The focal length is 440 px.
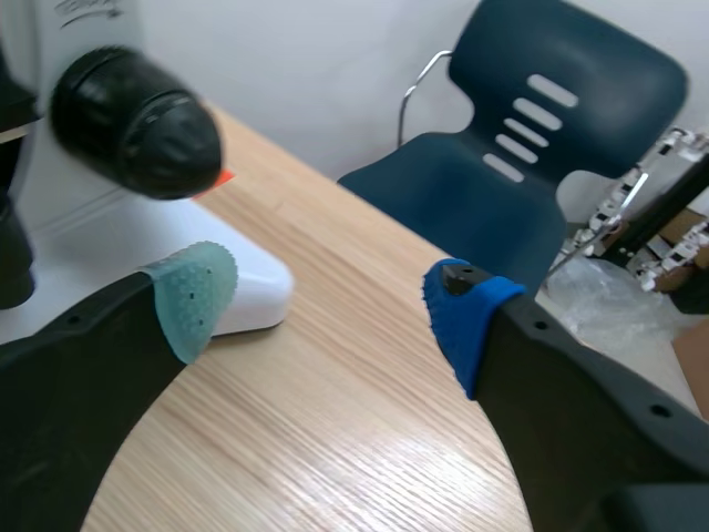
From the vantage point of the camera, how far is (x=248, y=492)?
22.1 centimetres

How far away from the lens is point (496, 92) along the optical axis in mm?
973

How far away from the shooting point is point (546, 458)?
0.087 m

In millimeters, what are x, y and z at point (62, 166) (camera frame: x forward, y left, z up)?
(193, 135, 44)

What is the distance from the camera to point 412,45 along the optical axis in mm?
1022

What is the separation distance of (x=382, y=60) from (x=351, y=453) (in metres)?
0.988

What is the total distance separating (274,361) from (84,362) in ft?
0.633

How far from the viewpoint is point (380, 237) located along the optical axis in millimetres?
374

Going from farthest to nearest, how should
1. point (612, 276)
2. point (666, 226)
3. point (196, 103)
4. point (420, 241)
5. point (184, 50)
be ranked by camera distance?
point (612, 276), point (666, 226), point (184, 50), point (420, 241), point (196, 103)

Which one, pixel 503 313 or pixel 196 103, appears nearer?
pixel 503 313

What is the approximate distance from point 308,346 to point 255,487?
3.54 inches

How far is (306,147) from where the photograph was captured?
3.899 feet

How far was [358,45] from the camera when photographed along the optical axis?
39.01 inches

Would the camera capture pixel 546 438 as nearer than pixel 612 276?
Yes

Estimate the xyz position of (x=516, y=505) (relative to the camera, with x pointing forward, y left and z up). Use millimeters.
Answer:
(255, -92, -144)

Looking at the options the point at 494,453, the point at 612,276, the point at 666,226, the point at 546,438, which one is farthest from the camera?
the point at 612,276

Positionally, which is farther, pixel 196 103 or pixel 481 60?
pixel 481 60

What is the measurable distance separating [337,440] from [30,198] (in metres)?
0.197

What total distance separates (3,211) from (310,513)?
192 millimetres

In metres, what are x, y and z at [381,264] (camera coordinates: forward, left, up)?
(0.354, -0.016, -0.001)

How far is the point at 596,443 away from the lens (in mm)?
74

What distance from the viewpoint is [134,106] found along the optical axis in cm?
16.6
